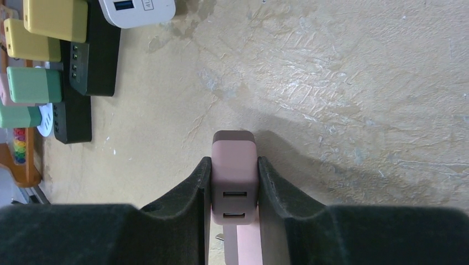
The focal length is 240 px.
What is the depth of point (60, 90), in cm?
30.1
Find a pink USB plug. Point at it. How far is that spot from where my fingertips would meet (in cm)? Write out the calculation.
Where the fingertips would meet: pixel (236, 161), depth ≈ 15.0 cm
Pink USB plug: pixel (235, 172), depth ≈ 12.5 cm
Ahead = object depth - fingertip depth = 12.5 - 15.0 = -2.5 cm
Right of the fingertips ≈ 0.0 cm
Down from the fingertips ≈ 0.3 cm
Total distance = √(ahead² + right² + down²) = √((-2.5)² + 0.0² + 0.3²) = 2.5 cm
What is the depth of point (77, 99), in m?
0.316
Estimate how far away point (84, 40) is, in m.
0.242
